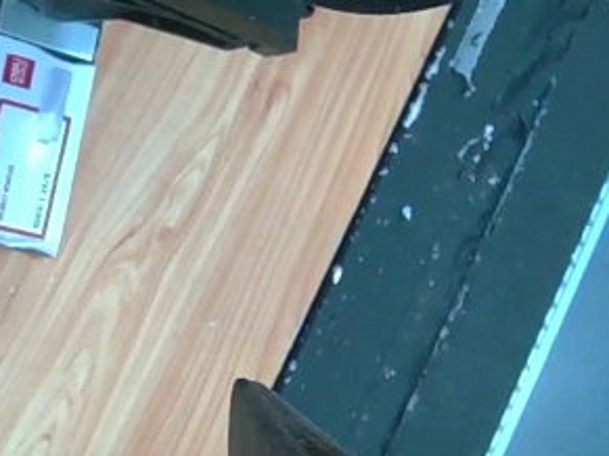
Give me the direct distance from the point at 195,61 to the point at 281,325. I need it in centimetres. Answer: Just about 11.0 cm.
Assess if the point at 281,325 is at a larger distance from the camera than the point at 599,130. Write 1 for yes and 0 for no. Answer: 0
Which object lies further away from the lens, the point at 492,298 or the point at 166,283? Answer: The more distant is the point at 492,298.
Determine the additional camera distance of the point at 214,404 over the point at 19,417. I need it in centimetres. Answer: About 4.8 cm further away.
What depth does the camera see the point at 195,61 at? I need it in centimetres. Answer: The point at 195,61 sits about 34.5 cm away.
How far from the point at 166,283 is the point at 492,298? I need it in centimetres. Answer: My estimate is 16.4 cm.
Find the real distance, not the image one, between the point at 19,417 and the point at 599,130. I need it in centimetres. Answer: They're about 30.6 cm apart.
